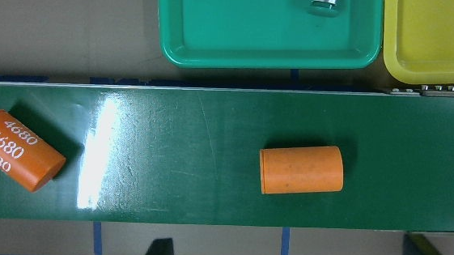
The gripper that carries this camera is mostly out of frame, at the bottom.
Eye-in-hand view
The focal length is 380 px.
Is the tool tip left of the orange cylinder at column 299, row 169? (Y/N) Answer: Y.
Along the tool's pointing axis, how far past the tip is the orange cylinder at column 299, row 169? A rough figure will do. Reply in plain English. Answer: The axial distance from the jaws to the orange cylinder at column 299, row 169 is 22cm.
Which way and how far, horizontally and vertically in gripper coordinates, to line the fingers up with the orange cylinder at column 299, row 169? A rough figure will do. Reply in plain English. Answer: The in-plane displacement from the gripper axis to the orange cylinder at column 299, row 169 amounts to 3cm right and 3cm down.
